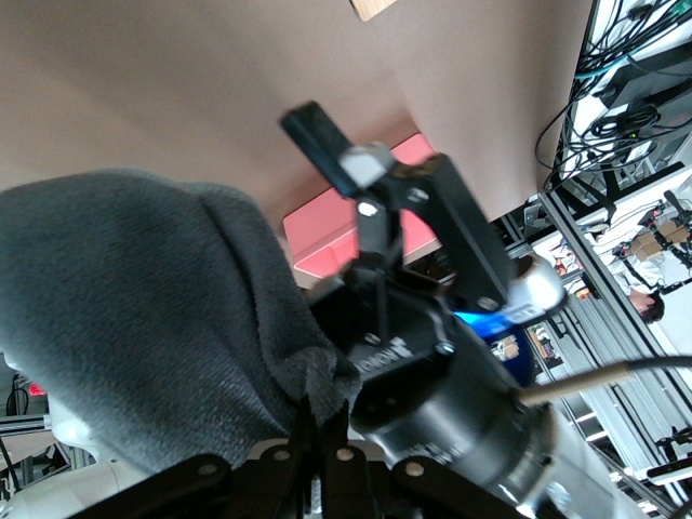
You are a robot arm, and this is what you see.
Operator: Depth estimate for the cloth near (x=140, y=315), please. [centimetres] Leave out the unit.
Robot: 14.3
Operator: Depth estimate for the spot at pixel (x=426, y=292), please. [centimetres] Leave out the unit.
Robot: 18.7
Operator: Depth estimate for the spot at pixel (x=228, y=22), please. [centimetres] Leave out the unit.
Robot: 43.4
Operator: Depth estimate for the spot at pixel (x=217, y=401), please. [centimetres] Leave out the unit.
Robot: 14.4
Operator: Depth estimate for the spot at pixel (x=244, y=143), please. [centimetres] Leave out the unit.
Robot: 59.8
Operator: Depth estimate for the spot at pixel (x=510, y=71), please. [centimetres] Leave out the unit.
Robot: 68.8
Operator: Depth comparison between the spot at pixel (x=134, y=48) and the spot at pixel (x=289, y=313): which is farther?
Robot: spot at pixel (x=134, y=48)
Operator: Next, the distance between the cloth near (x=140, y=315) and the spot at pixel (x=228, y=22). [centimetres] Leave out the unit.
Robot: 40.0
